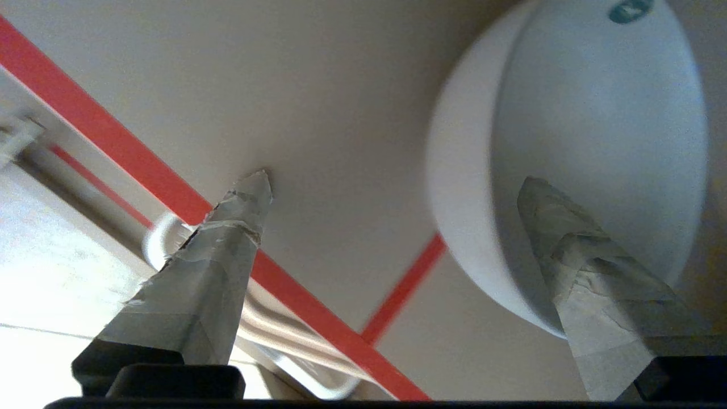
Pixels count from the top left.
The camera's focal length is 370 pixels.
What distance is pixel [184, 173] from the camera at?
About 11.8 centimeters

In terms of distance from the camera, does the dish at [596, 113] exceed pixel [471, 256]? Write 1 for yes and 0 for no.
1

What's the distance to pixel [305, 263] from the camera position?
About 13.5 centimeters

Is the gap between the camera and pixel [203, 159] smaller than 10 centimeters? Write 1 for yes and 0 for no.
0

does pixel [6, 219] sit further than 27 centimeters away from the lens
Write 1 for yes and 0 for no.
1

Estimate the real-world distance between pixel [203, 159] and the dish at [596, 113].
About 15.1 centimeters

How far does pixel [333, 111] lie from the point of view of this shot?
About 13.7 centimeters

